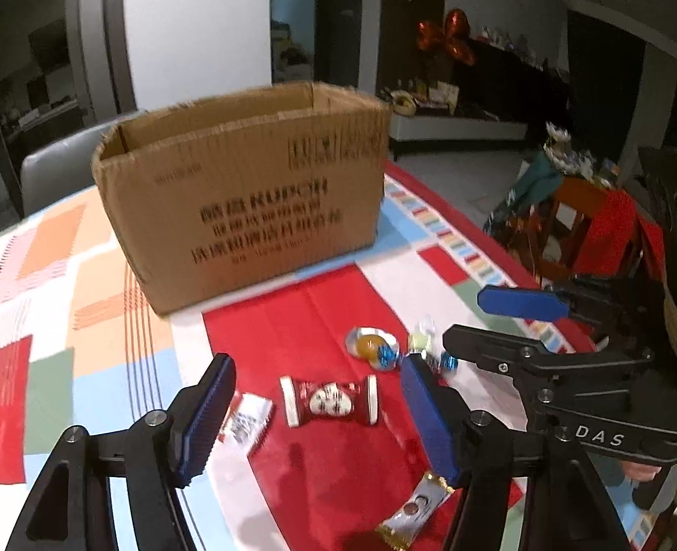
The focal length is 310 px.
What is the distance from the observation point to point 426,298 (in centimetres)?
28.0

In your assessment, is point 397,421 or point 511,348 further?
point 397,421

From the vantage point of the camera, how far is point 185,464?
0.199ft

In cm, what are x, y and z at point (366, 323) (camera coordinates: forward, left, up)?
(25.5, -2.4, -4.1)

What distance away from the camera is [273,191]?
8.57 inches

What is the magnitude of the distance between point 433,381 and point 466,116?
282.5 centimetres

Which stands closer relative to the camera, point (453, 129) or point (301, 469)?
point (301, 469)

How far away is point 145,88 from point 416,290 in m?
1.260

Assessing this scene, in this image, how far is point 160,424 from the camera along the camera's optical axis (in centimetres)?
6.6

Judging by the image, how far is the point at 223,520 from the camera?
134mm

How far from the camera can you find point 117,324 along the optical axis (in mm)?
230

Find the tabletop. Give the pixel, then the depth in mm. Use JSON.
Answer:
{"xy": [74, 290], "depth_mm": 253}

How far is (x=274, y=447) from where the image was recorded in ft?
0.577

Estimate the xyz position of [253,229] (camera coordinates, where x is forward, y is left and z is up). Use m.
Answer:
(0.231, 0.066, 0.037)

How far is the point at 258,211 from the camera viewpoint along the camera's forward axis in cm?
22.3

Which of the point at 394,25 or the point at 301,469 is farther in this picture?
the point at 394,25

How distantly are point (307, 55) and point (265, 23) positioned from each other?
2.423 metres

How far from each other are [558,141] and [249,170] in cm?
205.3

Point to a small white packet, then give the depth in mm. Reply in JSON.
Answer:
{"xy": [248, 418], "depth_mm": 182}

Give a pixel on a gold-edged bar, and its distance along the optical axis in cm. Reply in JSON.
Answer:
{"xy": [414, 509], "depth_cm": 14.2}

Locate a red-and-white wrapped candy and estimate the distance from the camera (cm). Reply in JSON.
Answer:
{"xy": [330, 400], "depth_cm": 18.6}
